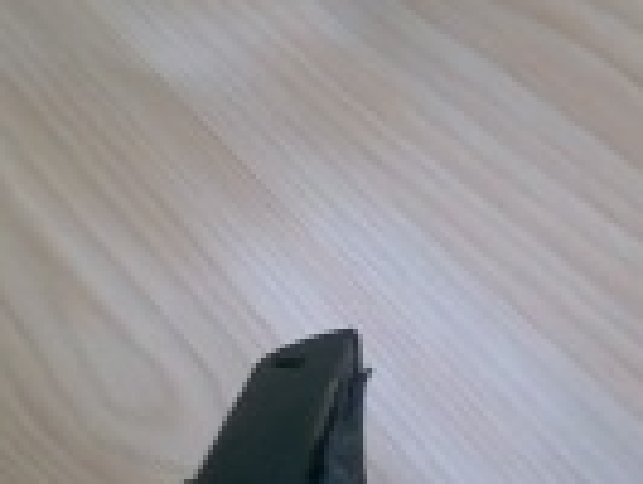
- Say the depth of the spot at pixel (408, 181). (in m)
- 0.20 meters.
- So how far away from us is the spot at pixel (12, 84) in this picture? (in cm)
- 21 centimeters.
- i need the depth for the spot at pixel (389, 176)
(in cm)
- 20 centimeters.
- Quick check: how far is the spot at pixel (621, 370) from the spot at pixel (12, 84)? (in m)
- 0.12 meters.
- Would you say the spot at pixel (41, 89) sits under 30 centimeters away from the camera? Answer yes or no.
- Yes.
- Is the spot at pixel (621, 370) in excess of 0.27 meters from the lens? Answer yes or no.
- No.
